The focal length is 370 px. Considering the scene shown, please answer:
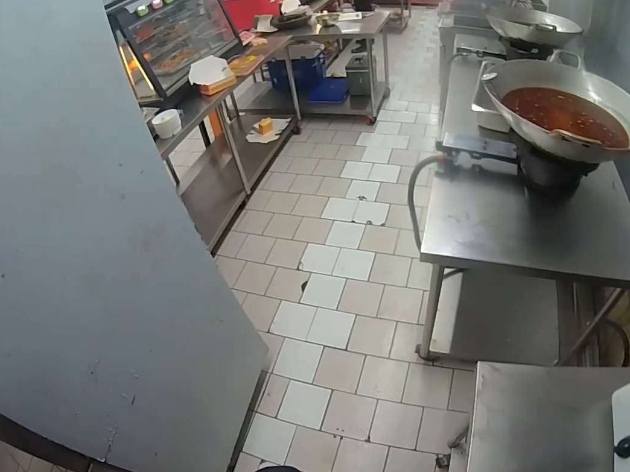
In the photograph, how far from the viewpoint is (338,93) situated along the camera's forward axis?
8.450 ft

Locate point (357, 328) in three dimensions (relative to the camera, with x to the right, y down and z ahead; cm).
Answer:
(18.7, 42.4, 165.2)

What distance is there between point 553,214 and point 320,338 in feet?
3.626

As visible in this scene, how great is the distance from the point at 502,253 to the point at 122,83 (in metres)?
1.000

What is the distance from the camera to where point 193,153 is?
2.485 meters

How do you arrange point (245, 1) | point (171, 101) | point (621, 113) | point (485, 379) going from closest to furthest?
point (485, 379), point (621, 113), point (171, 101), point (245, 1)

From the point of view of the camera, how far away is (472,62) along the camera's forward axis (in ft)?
5.224

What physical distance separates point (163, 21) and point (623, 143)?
2.112 metres

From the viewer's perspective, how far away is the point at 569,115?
0.858 m

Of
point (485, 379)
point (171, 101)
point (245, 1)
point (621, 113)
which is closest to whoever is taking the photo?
point (485, 379)

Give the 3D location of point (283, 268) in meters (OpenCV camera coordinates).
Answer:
(-0.162, 0.169, 1.913)

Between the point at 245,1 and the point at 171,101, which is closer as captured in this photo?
the point at 171,101

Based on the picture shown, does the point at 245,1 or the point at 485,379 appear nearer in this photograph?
the point at 485,379

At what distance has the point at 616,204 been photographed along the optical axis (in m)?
0.879

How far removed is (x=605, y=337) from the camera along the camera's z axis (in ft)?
4.050

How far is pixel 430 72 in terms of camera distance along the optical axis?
2934 millimetres

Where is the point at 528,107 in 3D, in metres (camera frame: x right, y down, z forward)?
(0.619, -0.383, 0.913)

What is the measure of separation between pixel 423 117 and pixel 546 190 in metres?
1.784

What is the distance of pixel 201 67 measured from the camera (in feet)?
5.520

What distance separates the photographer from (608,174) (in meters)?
0.962

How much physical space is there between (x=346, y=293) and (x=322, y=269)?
184mm

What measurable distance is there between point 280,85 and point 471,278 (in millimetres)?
2185
